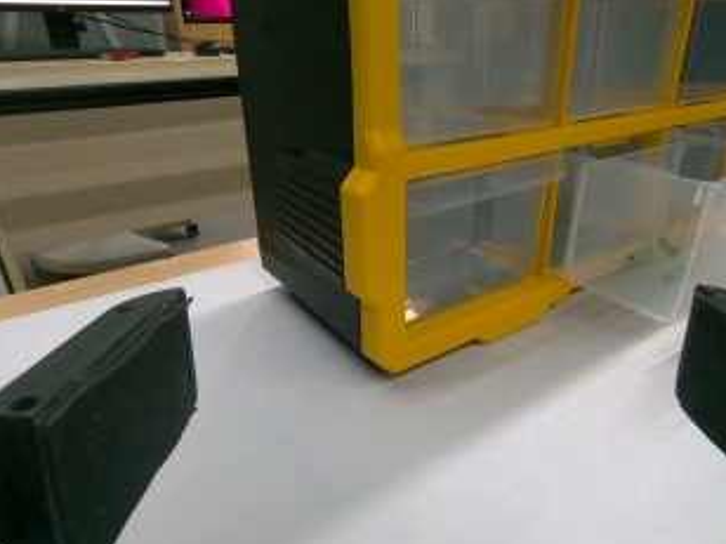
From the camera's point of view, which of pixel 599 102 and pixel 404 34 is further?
pixel 599 102

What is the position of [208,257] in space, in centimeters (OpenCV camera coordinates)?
(-13.5, -1.2, 45.4)

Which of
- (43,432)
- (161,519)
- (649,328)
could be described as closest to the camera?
(43,432)

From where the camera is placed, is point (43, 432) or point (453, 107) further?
point (453, 107)

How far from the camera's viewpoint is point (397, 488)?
0.692ft

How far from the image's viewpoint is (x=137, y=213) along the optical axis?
127.1cm

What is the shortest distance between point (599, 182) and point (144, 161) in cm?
117.5

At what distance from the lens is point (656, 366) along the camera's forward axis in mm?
279

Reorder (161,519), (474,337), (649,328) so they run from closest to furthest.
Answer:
(161,519), (474,337), (649,328)

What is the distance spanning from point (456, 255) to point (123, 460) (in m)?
0.235

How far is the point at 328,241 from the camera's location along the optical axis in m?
0.272

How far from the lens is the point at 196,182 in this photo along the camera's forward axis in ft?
4.336

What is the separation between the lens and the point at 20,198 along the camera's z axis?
113.2 cm

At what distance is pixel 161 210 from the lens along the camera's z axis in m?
1.299

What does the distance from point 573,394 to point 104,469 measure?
0.796ft

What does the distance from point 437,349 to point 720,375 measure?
0.198 m

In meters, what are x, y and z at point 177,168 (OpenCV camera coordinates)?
(-0.458, -0.258, 1.286)

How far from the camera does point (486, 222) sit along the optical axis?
0.292 m

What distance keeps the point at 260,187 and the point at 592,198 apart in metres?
0.204

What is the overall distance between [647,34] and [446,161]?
18.2 cm

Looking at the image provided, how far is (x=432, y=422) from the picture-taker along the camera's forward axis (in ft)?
0.806

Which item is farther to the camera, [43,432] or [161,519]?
[161,519]

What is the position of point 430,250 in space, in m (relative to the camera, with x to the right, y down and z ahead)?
(0.036, -0.011, 0.275)
